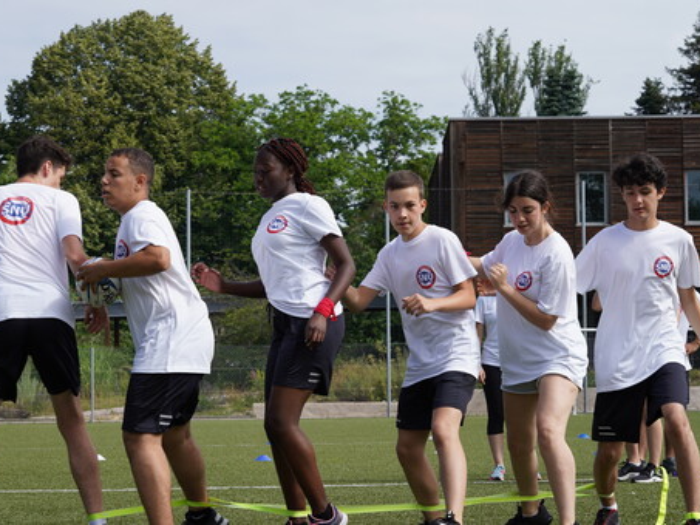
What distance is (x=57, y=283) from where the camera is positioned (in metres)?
6.15

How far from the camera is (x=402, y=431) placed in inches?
245

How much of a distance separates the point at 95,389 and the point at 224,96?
30841 mm

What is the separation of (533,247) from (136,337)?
2029 millimetres

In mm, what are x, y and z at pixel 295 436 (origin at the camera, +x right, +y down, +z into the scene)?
(-256, 823, 5977)

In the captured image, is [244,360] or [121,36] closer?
[244,360]

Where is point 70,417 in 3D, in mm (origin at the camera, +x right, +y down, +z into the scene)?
(-1349, 749, 6065)

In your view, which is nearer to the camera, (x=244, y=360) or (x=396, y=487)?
(x=396, y=487)

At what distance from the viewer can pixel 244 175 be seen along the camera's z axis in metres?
49.3

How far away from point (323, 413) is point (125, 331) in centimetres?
575

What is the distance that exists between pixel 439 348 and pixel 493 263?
0.61 metres

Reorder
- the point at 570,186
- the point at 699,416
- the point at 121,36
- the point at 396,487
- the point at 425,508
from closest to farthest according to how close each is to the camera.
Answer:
1. the point at 425,508
2. the point at 396,487
3. the point at 699,416
4. the point at 570,186
5. the point at 121,36

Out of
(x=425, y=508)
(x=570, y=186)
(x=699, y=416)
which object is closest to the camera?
(x=425, y=508)

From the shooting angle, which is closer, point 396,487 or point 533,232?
point 533,232

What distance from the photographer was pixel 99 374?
82.1 feet

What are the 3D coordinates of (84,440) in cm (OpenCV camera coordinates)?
(-128, 86, 607)

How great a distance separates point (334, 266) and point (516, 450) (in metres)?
1.36

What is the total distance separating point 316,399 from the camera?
25.4m

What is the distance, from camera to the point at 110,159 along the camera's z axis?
5972mm

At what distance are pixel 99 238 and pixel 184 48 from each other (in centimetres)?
2081

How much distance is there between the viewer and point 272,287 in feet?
20.1

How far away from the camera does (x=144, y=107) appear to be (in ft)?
166

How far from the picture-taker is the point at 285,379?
6.00 metres
